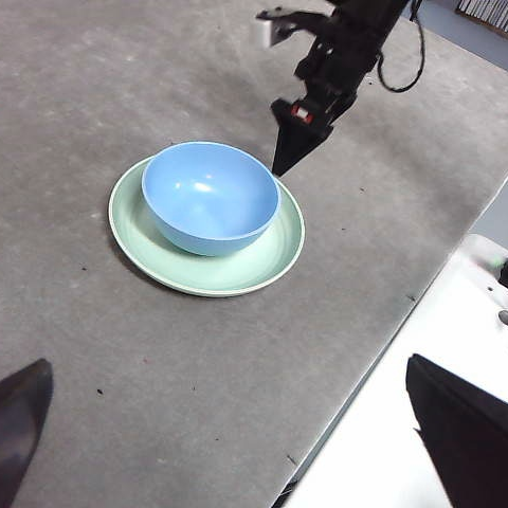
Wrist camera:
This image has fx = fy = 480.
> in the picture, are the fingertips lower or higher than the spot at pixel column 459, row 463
In the picture, the fingertips appear higher than the spot at pixel column 459, row 463.
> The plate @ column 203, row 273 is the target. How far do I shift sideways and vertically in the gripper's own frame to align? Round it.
Go 3 centimetres to the left and 11 centimetres down.
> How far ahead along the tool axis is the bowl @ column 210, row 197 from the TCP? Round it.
41 centimetres from the fingertips.
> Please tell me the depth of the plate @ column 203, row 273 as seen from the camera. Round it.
Around 46 centimetres.
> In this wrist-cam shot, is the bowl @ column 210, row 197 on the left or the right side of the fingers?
Left!
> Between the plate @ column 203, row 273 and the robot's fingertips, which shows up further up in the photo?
The plate @ column 203, row 273 is further up in the photo.
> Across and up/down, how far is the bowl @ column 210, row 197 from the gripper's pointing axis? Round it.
In the gripper's frame, pointing the fingers straight at the bowl @ column 210, row 197 calls for a shift of 2 centimetres to the left and 5 centimetres down.
